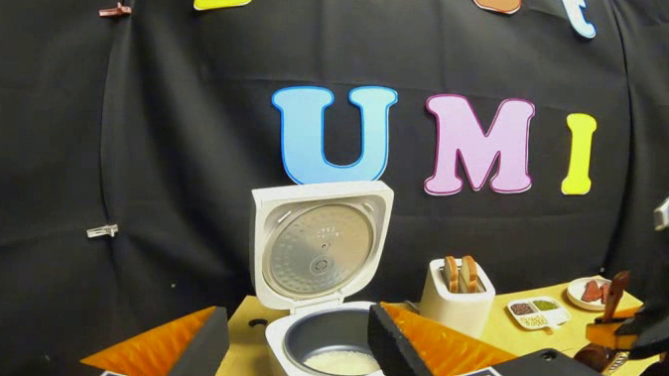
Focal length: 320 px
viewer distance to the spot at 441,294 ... 59.2 centimetres
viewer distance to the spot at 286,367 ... 38.0 centimetres
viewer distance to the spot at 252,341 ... 62.8 centimetres
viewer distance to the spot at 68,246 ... 58.0 centimetres
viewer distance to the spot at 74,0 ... 48.4 centimetres
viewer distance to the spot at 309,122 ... 79.8 centimetres
